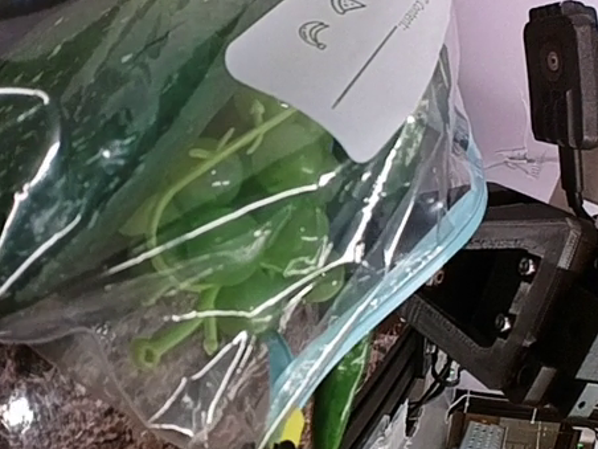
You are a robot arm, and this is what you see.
Q: Can you tell if the spot at (388,60) is more than 6.8 cm away from the camera?
A: yes
Q: Where along the depth axis is the spot at (319,409), counting from the camera?
A: 14.5 cm
Q: How far does the spot at (8,224) lie from the point of view of this shot?
A: 8.2 cm
Q: depth of the spot at (179,119)
A: 9.5 cm
Q: distance camera the spot at (561,331)
A: 13.7 cm
Q: For this image, determine the depth of the spot at (582,296).
A: 13.3 cm
Q: In this picture, how far from the camera is the spot at (576,371)?
A: 12.7 cm
